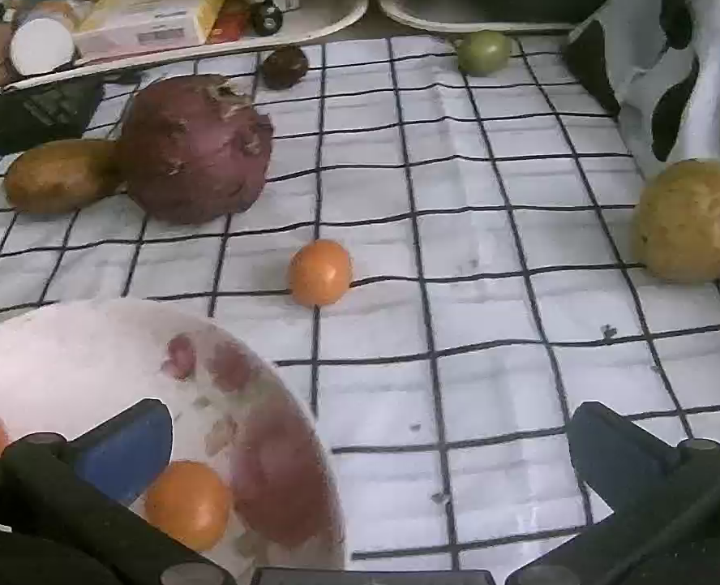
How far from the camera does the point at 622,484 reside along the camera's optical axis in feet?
0.33

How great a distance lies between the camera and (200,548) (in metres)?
0.18

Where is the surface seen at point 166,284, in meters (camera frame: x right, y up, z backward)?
(-0.092, 0.003, -0.280)

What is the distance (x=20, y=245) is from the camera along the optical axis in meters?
0.31

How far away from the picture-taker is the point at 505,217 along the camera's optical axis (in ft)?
0.94

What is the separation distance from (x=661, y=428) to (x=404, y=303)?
11.9cm

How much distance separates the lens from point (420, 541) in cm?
19.2

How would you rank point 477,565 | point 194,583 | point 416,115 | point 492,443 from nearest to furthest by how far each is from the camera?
1. point 194,583
2. point 477,565
3. point 492,443
4. point 416,115

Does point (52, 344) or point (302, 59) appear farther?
point (302, 59)

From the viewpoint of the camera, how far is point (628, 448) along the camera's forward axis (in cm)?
10.0

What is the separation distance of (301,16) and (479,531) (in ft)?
1.32

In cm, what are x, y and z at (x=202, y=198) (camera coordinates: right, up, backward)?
(-7.3, 4.3, -27.1)

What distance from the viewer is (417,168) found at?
315 mm

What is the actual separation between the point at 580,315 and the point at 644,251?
0.137 feet

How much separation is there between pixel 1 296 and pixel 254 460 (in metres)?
0.18

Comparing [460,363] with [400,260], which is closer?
[460,363]

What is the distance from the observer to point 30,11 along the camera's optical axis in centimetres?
40.1

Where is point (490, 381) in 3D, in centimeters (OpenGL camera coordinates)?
(5.0, -3.5, -22.9)

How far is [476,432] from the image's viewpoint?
216mm

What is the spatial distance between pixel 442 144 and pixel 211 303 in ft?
0.50

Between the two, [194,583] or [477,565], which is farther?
[477,565]

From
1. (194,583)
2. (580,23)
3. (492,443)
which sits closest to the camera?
(194,583)

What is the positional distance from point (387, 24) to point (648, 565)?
435 mm
